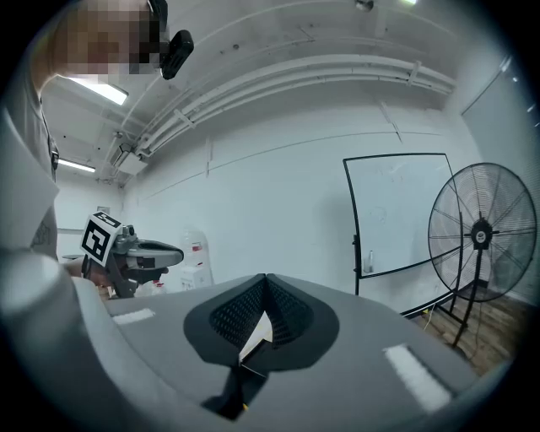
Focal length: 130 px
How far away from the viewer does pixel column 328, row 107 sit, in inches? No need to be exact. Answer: Somewhere near 47 in.
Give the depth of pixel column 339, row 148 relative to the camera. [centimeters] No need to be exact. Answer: 112 cm or so.
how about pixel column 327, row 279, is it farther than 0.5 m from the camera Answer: Yes
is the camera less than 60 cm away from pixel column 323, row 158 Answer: No
